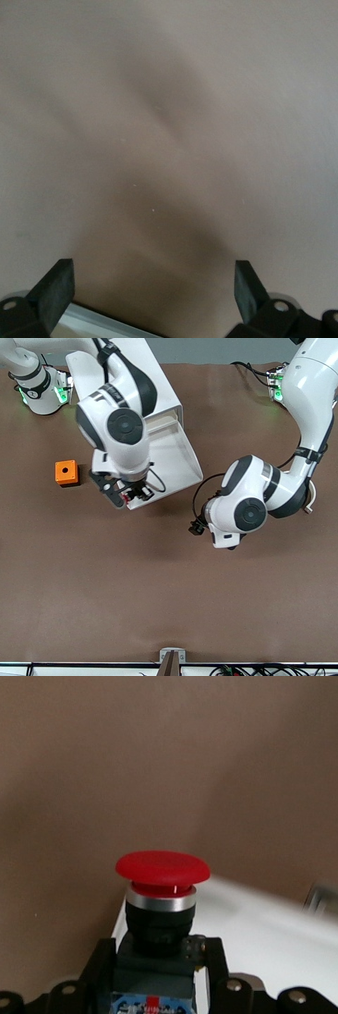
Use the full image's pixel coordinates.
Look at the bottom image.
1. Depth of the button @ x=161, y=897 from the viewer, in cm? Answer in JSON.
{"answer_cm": 13.7}
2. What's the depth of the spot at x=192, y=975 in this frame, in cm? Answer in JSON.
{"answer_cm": 14.2}
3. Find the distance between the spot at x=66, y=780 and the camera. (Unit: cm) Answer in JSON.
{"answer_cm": 35.8}
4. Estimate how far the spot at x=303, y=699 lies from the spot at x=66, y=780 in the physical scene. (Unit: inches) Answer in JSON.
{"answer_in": 10.1}
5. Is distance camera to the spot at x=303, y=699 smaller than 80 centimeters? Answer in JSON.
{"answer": true}
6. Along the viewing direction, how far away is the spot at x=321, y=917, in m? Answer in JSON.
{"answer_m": 0.392}
